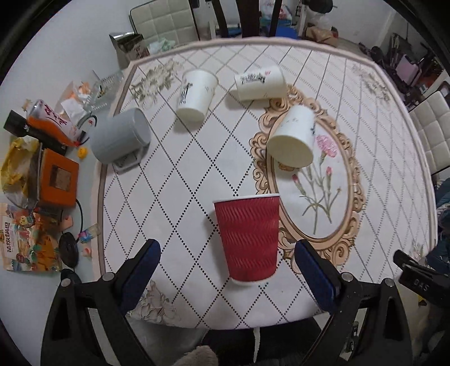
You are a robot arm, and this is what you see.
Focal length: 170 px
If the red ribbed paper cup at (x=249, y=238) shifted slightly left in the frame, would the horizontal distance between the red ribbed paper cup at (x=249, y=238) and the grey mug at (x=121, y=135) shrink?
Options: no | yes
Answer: yes
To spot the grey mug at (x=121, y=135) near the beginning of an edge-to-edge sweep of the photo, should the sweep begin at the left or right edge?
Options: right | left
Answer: left
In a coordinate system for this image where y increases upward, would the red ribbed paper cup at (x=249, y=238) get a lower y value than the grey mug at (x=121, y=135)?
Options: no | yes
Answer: yes
